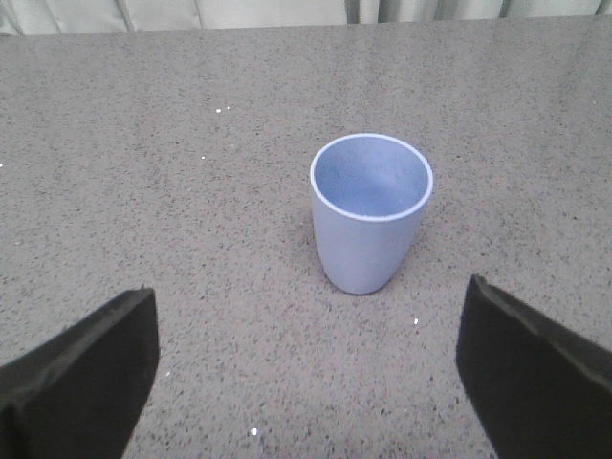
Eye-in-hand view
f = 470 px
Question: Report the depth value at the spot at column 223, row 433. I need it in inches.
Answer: Close to 11.6in.

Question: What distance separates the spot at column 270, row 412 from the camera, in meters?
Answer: I'd say 0.303m.

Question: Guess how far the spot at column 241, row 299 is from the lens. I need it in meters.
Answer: The depth is 0.357m.

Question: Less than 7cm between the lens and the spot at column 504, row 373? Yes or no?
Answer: no

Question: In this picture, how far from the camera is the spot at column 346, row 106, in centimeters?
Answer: Estimated at 51.9cm.

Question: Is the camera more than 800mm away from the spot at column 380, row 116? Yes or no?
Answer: no

